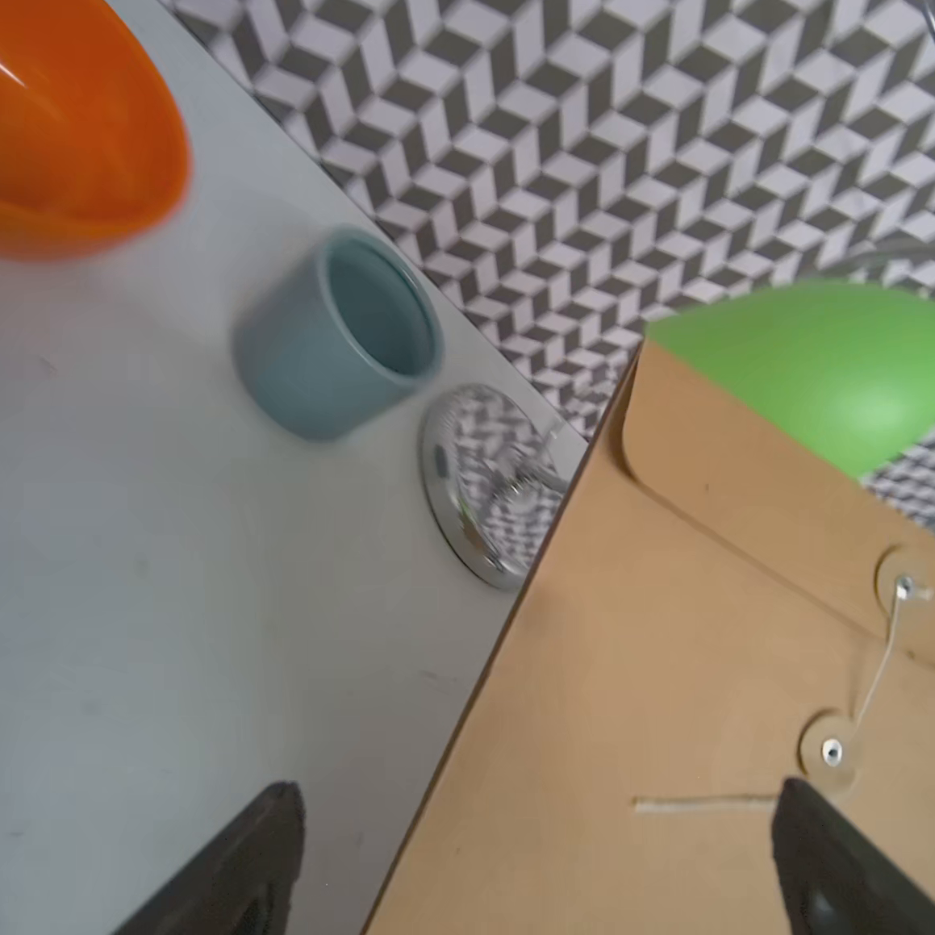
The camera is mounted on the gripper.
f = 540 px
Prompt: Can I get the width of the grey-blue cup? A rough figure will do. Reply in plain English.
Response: It's about 11 cm across.

